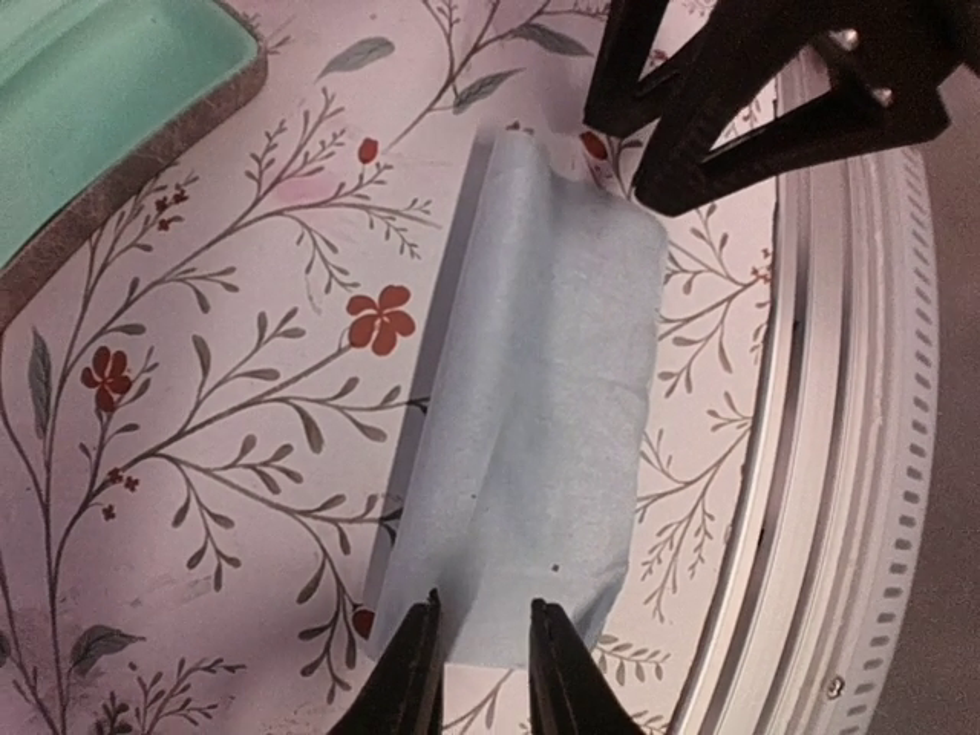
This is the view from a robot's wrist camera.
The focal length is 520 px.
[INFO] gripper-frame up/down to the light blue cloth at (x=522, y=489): up by 2 mm
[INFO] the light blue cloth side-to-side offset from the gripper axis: right by 9 mm
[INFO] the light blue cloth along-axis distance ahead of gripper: 40 mm
